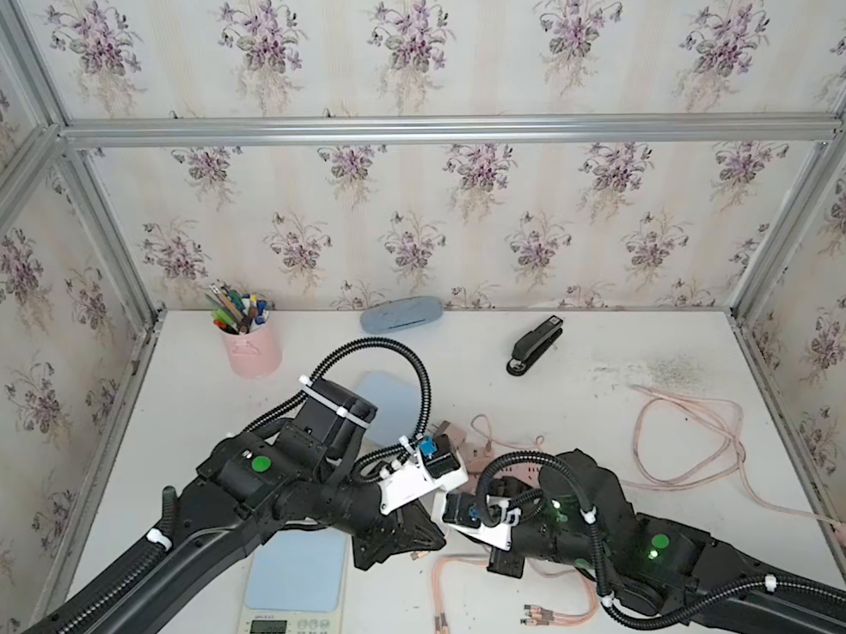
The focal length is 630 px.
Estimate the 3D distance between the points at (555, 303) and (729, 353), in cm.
33.4
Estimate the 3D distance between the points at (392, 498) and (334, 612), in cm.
30.2
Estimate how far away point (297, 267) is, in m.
1.182
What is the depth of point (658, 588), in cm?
53.8
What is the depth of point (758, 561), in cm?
52.7
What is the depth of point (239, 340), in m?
1.041
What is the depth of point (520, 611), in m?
0.854
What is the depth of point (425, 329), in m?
1.186
